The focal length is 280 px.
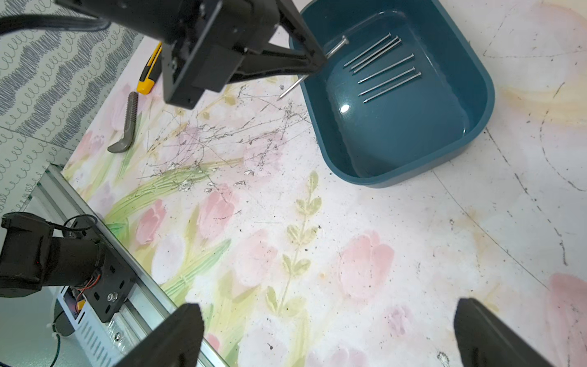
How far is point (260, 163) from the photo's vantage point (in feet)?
1.300

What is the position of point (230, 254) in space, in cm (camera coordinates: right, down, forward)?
(-7.9, 8.4, 38.3)

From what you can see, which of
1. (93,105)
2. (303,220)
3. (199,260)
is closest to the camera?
(303,220)

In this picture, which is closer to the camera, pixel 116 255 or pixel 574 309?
pixel 574 309

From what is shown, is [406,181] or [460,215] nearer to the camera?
[460,215]

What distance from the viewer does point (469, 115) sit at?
0.872 feet

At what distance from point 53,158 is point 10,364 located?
36.1cm

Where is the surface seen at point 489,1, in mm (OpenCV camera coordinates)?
(236, -205, 292)

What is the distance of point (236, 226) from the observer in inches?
15.29

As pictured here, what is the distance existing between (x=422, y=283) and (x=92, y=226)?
0.531 metres

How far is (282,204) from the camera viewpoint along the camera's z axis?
363 millimetres

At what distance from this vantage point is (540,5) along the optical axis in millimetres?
263

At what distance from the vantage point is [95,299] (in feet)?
1.525

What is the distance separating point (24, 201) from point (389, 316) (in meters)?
0.778

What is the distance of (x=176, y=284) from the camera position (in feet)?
1.356

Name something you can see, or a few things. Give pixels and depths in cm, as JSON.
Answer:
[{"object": "worktop", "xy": [404, 259], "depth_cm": 27.7}]

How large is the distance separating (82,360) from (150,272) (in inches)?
5.67

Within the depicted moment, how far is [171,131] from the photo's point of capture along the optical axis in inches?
20.01
